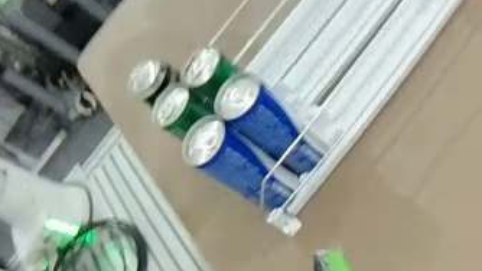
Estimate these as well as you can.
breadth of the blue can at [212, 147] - 4.6 centimeters
